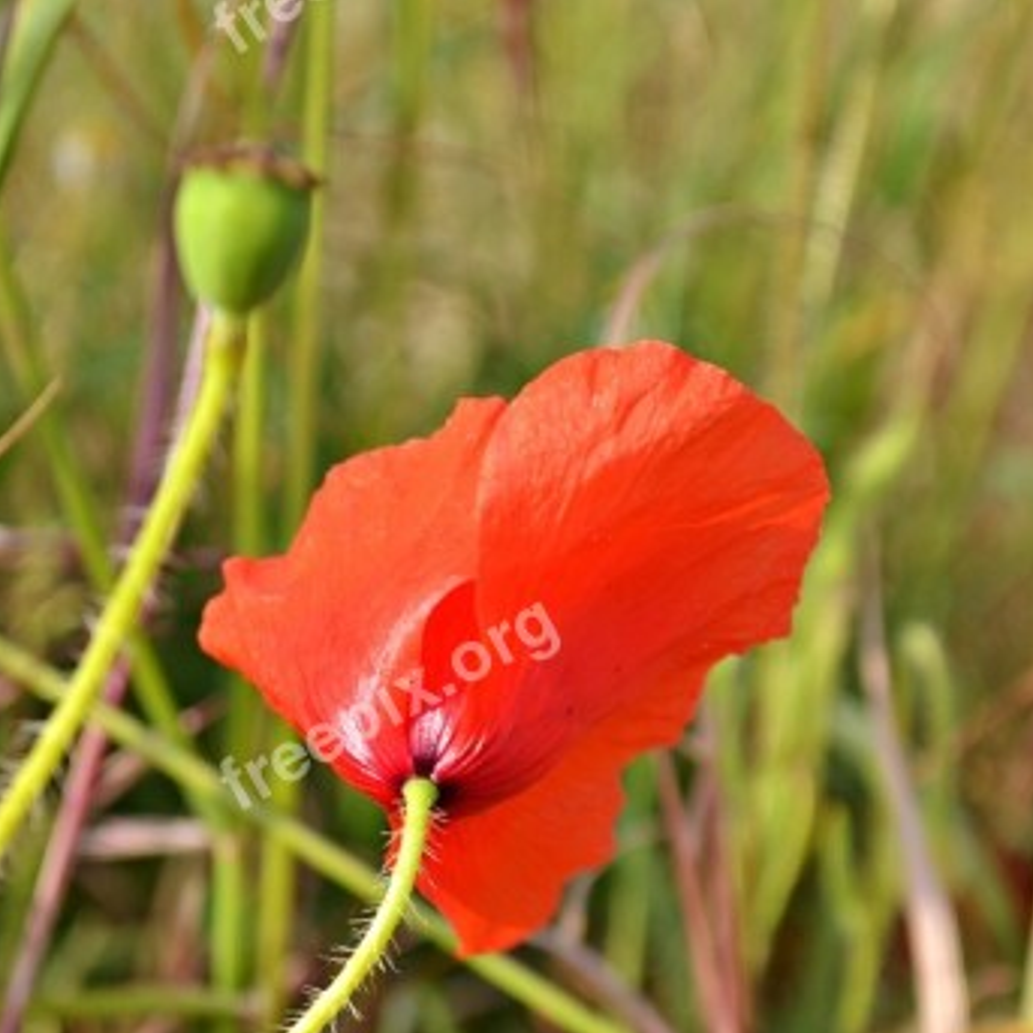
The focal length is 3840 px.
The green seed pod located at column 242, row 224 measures 12 millimeters across.
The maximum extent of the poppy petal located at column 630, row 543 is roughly 42 millimeters.
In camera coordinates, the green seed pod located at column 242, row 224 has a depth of 342 millimeters.
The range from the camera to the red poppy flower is 340 millimeters.
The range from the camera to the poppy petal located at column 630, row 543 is 337 millimeters.
